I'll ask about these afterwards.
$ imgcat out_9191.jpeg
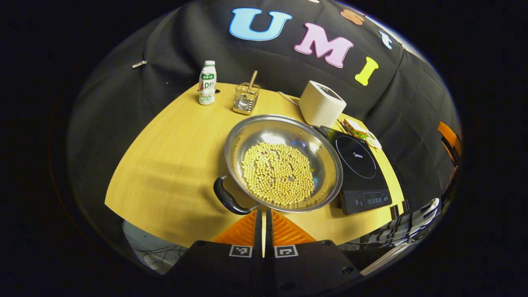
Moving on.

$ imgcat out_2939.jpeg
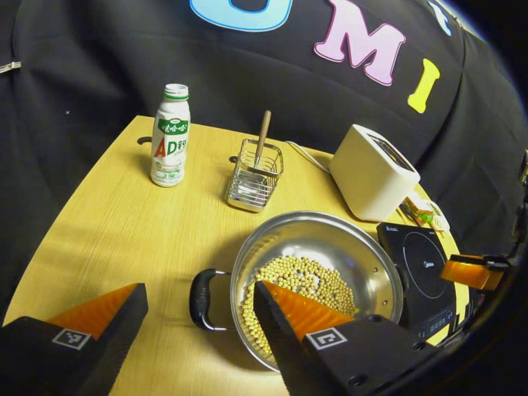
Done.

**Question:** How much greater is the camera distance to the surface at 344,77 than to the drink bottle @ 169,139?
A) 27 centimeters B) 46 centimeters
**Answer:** A)

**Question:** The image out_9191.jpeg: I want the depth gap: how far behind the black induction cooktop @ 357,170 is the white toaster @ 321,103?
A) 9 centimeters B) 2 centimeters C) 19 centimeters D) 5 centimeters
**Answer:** A)

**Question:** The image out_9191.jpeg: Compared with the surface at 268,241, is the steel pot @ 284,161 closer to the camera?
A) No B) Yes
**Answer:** A)

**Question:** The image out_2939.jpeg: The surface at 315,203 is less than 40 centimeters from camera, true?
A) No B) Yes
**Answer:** A)

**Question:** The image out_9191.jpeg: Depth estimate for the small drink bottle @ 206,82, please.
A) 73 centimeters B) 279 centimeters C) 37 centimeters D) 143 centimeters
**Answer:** C)

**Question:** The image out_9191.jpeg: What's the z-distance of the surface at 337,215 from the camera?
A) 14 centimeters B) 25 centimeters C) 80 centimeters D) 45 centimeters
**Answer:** B)

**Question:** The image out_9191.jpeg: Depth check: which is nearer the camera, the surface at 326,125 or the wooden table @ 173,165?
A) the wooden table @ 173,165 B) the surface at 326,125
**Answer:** A)

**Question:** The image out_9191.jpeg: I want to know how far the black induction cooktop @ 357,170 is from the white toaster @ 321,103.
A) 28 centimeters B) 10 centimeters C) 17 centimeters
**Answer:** A)

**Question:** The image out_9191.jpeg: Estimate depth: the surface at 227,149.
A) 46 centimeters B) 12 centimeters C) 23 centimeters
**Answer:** C)

